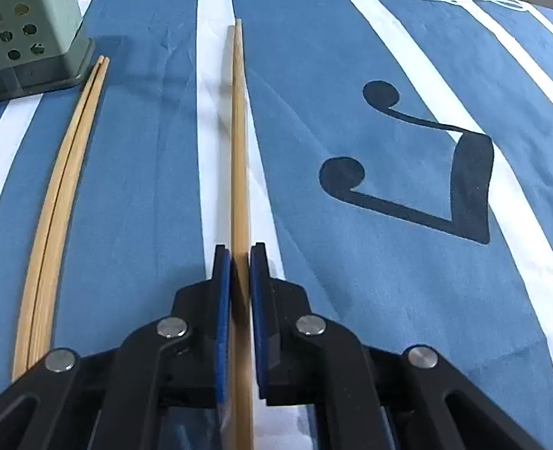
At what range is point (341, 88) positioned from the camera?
0.189m

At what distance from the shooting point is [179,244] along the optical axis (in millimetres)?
135

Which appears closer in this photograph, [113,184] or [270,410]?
[270,410]

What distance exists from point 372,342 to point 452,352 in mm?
32

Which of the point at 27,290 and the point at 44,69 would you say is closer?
the point at 27,290

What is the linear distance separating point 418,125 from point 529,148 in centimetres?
7.7

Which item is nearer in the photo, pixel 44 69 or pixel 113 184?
pixel 113 184

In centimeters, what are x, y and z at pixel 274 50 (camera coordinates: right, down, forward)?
(0.0, -10.8, 20.8)

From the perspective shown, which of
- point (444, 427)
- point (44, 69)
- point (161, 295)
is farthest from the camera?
point (44, 69)

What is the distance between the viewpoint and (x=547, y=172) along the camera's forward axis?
0.164 m

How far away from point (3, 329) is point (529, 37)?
45.1 centimetres

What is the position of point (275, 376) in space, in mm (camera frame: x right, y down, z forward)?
(0, 33, 74)

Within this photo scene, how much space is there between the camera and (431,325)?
0.122 meters

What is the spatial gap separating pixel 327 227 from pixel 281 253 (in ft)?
0.071

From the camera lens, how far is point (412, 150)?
0.545 feet

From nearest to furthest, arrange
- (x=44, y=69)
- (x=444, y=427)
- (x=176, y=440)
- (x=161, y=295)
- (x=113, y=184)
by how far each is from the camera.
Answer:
(x=444, y=427) → (x=176, y=440) → (x=161, y=295) → (x=113, y=184) → (x=44, y=69)

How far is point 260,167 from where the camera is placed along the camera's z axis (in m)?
0.156

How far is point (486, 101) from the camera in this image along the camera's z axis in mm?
194

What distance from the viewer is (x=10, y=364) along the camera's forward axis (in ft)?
0.335

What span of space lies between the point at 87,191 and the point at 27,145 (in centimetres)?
5.8

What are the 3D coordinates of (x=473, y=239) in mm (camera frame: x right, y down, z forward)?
(85, 9, 141)

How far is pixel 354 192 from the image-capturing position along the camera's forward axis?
151mm

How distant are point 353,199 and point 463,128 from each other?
0.088m
